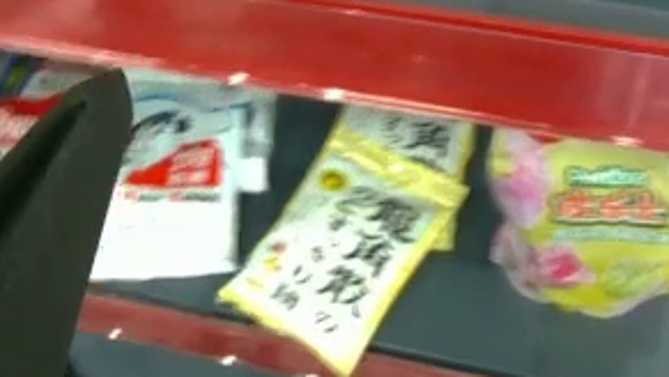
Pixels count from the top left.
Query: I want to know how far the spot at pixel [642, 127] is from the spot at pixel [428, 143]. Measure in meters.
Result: 0.447
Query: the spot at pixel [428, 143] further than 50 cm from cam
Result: Yes.
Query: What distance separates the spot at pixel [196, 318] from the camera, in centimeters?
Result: 66.0
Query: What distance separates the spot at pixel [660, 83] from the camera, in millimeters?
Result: 241
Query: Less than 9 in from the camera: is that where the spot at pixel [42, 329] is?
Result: Yes.
